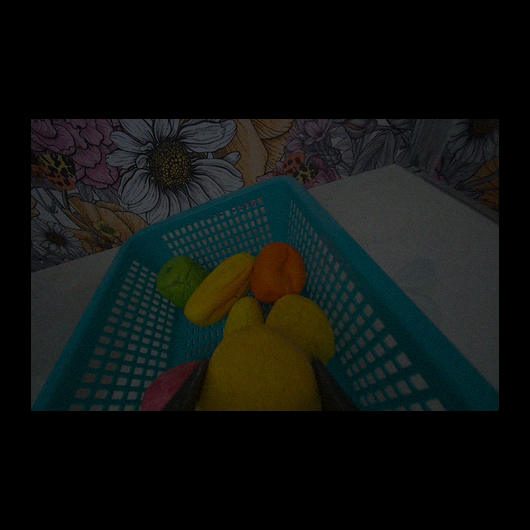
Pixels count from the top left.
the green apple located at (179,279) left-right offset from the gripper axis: Left 11 cm
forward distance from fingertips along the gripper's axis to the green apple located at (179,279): 14 cm
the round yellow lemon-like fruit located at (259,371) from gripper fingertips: 3 cm
